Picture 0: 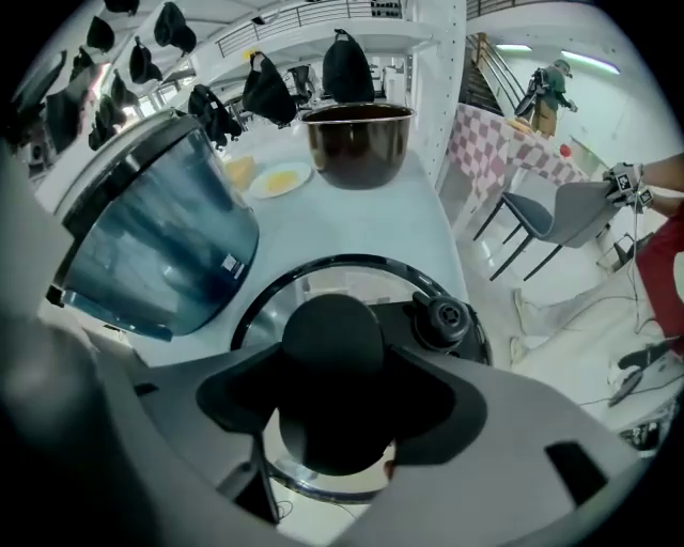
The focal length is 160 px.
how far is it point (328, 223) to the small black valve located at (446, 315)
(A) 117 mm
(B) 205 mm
(B)
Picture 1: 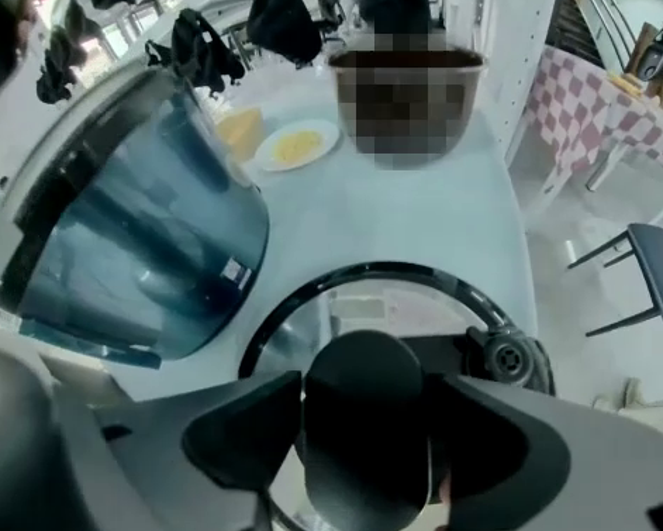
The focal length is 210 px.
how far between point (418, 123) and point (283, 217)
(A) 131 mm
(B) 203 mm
(B)
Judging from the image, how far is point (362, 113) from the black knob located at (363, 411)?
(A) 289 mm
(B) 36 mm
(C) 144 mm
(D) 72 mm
(A)
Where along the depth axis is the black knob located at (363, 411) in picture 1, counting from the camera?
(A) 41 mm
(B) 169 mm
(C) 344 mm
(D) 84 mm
(D)
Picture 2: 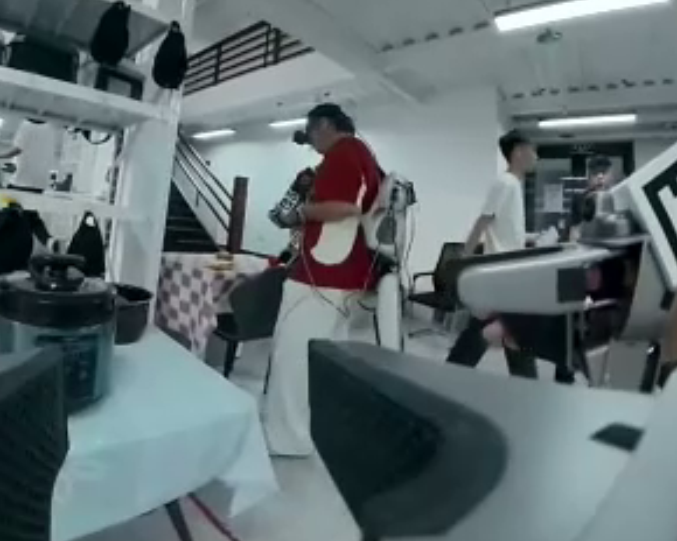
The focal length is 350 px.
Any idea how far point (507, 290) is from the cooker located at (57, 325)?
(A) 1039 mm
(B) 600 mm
(B)
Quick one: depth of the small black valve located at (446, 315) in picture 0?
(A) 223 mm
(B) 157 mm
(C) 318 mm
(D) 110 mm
(D)
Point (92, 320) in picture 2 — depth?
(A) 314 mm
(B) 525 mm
(B)
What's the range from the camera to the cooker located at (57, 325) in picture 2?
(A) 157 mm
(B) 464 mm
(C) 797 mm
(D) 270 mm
(B)
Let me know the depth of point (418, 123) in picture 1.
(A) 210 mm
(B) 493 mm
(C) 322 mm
(A)
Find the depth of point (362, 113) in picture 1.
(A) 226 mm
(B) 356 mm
(A)
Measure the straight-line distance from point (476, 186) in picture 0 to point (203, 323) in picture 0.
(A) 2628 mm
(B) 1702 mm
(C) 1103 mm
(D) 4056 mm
(C)
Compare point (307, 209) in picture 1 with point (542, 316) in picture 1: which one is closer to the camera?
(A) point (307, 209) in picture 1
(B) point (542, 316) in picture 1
(A)
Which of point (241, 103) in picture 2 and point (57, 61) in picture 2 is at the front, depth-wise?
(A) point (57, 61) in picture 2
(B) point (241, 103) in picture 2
(A)
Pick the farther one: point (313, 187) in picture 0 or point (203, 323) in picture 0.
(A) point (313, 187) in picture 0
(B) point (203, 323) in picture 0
(A)
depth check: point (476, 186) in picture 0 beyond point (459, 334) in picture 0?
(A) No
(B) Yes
(B)
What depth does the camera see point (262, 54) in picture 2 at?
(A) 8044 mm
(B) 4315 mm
(B)
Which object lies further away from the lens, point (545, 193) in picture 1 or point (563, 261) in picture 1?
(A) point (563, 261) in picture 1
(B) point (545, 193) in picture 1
(A)
